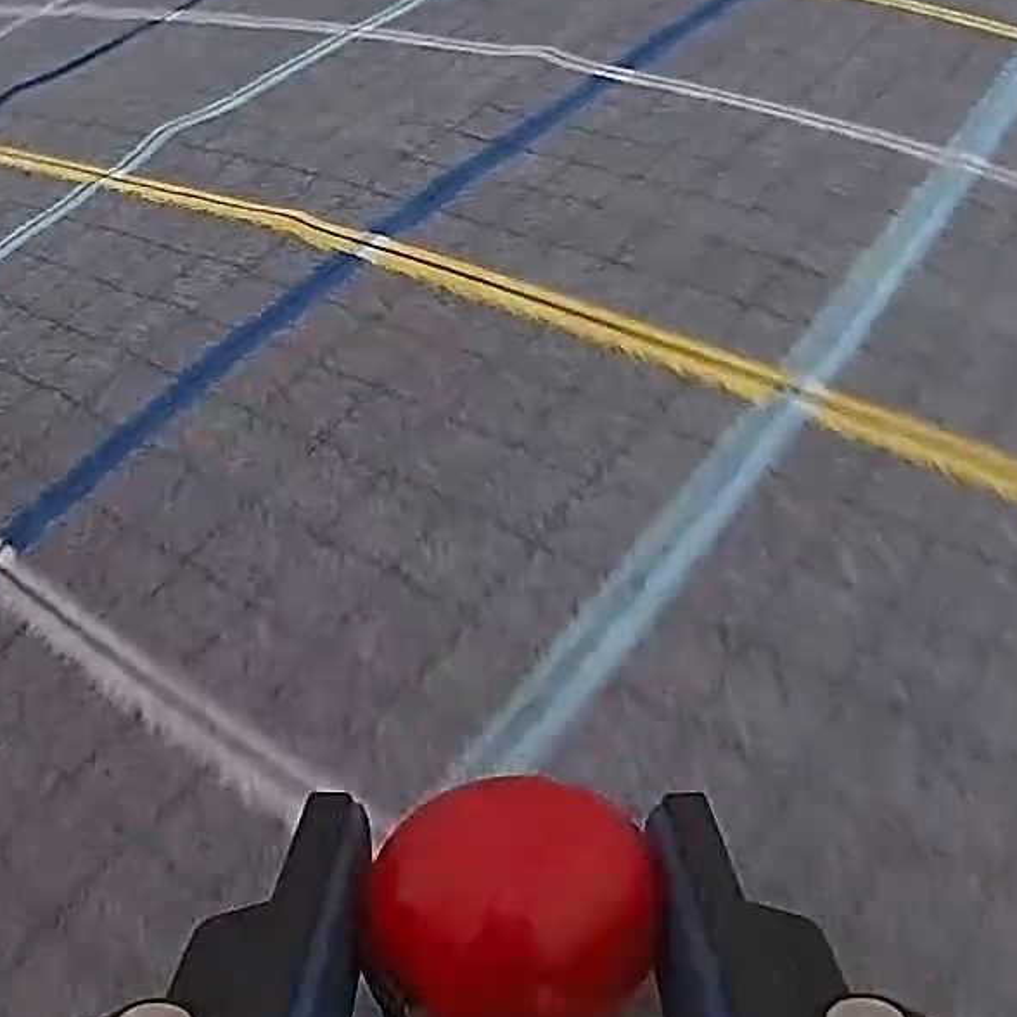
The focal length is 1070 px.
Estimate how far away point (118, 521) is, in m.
0.188
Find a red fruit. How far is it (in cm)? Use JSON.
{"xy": [514, 905], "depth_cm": 10.1}
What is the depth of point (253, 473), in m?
0.191
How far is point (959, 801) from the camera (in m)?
0.134
